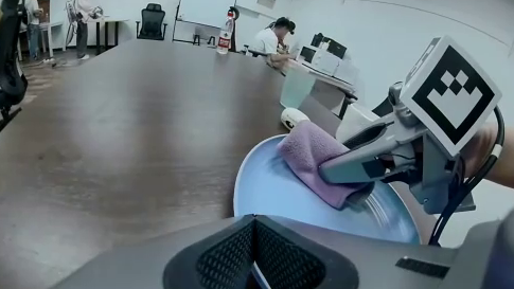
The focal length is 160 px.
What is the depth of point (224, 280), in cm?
6.6
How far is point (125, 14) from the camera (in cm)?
240.1
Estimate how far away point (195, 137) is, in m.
0.228
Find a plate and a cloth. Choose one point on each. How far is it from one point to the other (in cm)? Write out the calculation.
Plate: at (283, 195), depth ≈ 18.0 cm
Cloth: at (309, 155), depth ≈ 18.9 cm
Difference in the image plane ≈ 5.7 cm
Depth difference = 18.9 - 18.0 = 0.9 cm
Total distance = sqrt(difference in the image plane^2 + depth difference^2) = sqrt(5.7^2 + 0.9^2) = 5.8 cm
